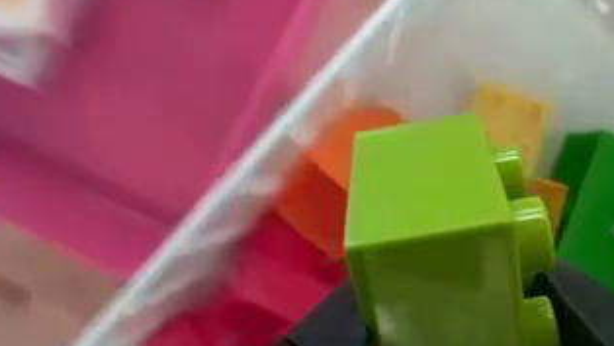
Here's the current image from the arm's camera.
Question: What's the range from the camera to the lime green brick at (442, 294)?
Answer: 0.08 m

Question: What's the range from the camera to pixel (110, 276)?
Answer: 0.28 m

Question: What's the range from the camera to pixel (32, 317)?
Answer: 0.28 m

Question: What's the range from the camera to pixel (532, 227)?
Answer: 0.09 m

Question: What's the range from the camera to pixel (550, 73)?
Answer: 0.27 m

